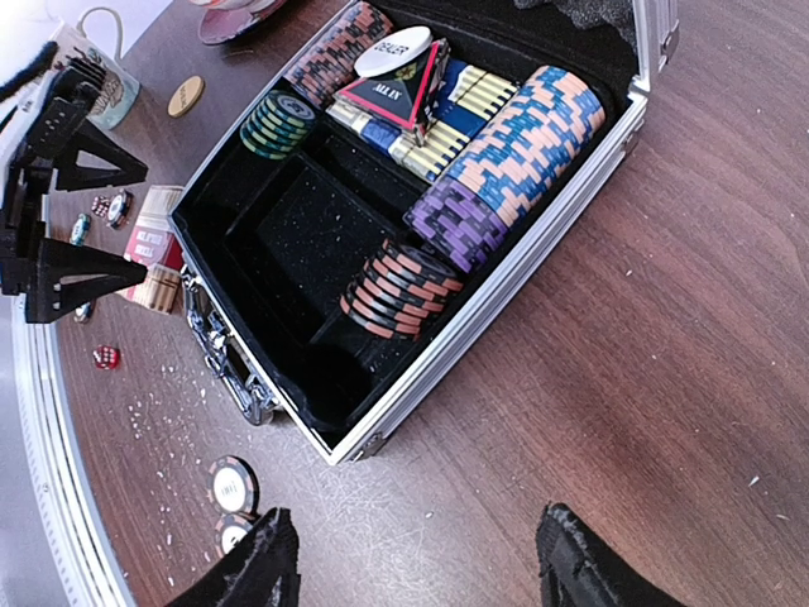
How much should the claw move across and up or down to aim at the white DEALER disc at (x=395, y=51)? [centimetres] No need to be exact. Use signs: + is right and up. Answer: -1, +13
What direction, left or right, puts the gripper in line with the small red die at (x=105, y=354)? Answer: left
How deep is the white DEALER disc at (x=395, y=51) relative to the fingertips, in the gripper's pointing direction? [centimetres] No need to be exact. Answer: 18
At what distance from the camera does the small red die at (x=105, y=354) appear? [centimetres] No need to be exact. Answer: 29
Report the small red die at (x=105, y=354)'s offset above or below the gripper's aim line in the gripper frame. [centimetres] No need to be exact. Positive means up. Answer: -7
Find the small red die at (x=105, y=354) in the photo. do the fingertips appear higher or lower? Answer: lower
